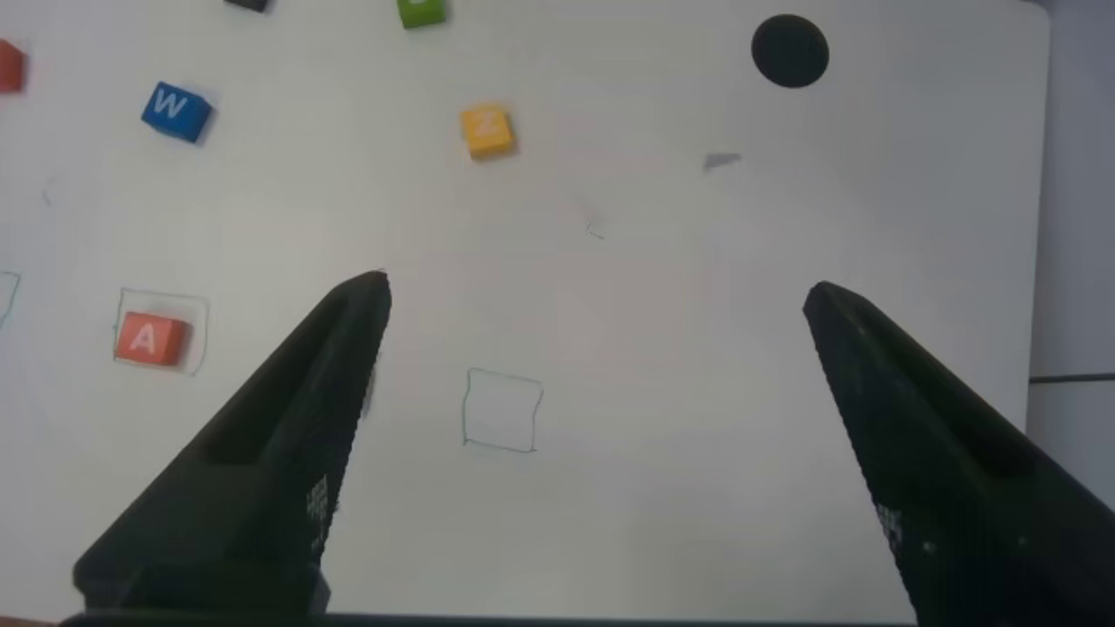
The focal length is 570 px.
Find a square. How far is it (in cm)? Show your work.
Location: (500, 397)
Endpoints: (464, 405), (535, 416)
Size in pixels = √((535 - 464)² + (416 - 405)²) = 72 px
Actual size ≈ 4.7 cm
Depth = focal length · actual size / size in pixels = 570 · 4.7 / 72 = 37.2 cm
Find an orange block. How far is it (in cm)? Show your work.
Location: (152, 333)
Endpoints: (146, 363), (156, 316)
Size in pixels = √((156 - 146)² + (363 - 316)²) = 48 px
Actual size ≈ 3.0 cm
Depth = focal length · actual size / size in pixels = 570 · 3.0 / 48 = 35.6 cm
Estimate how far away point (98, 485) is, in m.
0.35
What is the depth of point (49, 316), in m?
0.36
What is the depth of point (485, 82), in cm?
40.0
